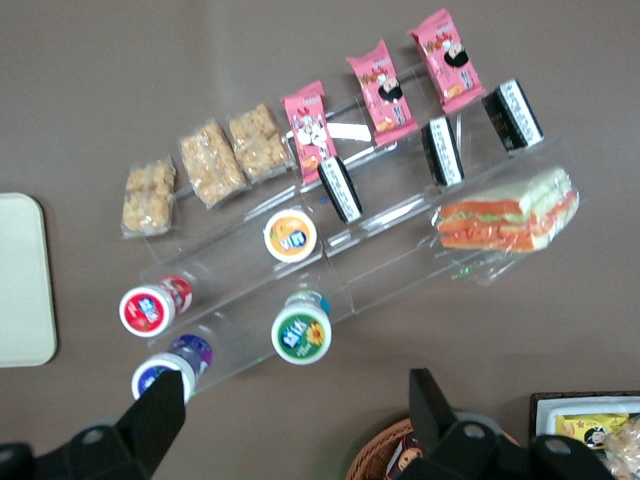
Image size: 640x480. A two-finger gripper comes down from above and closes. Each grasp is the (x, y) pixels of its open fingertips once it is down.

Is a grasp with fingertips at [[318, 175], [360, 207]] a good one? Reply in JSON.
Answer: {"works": false, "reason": "too_narrow"}

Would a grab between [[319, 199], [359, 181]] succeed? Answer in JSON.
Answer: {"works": true}

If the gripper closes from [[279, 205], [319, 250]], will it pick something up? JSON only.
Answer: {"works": true}

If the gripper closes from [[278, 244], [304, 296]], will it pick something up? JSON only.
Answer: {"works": false, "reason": "finger_hits_object"}

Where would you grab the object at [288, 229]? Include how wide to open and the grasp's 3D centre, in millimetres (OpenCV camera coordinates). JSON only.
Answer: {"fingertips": [[276, 209], [302, 262]], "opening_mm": 67, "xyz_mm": [-39, -5, 436]}

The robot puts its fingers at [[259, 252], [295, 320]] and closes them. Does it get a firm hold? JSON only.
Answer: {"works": false, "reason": "finger_hits_object"}

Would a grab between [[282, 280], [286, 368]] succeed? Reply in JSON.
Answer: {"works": true}

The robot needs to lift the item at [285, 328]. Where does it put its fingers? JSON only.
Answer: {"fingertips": [[266, 315], [340, 334]]}

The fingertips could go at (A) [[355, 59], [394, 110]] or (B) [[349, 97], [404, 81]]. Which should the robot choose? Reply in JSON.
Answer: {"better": "B", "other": "finger_hits_object"}

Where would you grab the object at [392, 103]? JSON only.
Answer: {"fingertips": [[355, 108], [403, 88]]}

